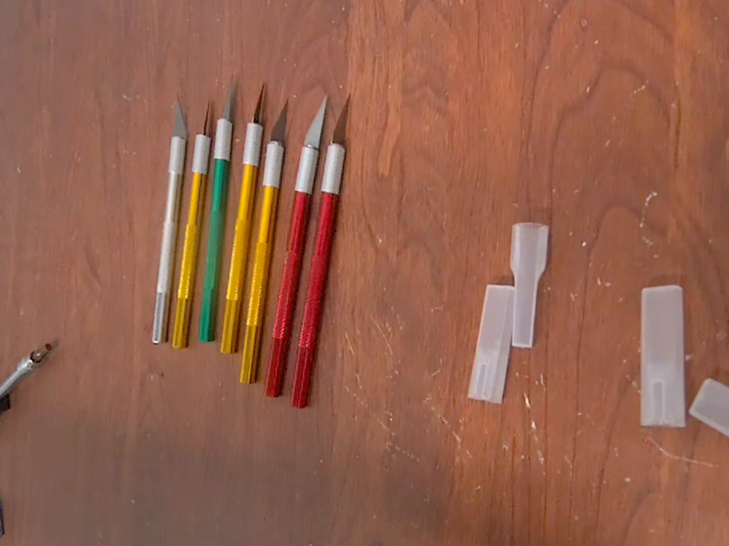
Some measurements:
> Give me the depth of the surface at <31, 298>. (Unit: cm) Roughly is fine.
50 cm
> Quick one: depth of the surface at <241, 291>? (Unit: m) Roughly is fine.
0.32 m
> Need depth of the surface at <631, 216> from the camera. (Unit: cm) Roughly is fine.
19 cm
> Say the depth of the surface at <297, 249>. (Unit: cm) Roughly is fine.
29 cm
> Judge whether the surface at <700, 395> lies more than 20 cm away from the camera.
no
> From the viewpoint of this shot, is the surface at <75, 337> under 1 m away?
yes
